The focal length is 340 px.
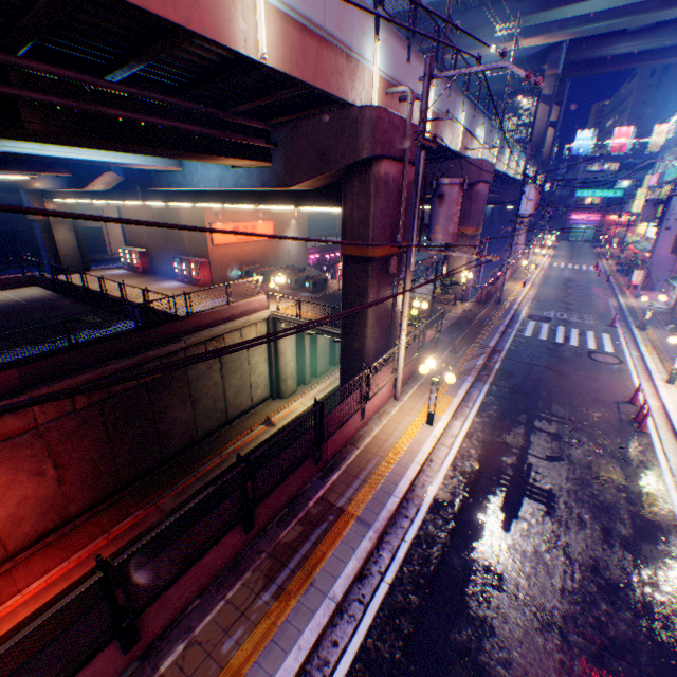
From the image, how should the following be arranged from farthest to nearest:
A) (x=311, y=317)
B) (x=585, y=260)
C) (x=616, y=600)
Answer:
(x=585, y=260) → (x=311, y=317) → (x=616, y=600)

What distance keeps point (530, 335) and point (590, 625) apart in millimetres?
15518

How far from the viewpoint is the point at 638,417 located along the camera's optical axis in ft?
37.9

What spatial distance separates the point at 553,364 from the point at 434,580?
41.6 ft

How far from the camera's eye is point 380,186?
37.0 ft

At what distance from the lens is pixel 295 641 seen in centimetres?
546

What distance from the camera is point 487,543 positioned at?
7.34 metres

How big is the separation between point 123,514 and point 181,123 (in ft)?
50.4

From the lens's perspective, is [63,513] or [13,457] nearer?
[13,457]

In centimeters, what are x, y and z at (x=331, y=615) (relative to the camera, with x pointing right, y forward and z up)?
(-12, 588, -480)

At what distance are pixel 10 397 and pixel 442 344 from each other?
17298 mm

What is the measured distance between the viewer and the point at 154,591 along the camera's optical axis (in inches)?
205

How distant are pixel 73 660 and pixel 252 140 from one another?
1260 centimetres

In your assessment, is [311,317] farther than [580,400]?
Yes

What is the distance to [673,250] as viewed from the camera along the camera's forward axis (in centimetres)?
1883

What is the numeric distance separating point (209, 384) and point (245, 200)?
980cm

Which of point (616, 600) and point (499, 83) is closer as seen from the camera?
point (616, 600)

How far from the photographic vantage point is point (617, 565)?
22.7 ft

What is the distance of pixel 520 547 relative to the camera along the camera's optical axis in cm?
726

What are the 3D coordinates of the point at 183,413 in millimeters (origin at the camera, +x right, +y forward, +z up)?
(-8040, 17562, -3869)

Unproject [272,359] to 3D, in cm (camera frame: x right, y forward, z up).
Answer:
(-430, 2203, -134)

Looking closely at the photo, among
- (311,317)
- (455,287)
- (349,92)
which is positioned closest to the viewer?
(349,92)

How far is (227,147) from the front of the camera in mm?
10859
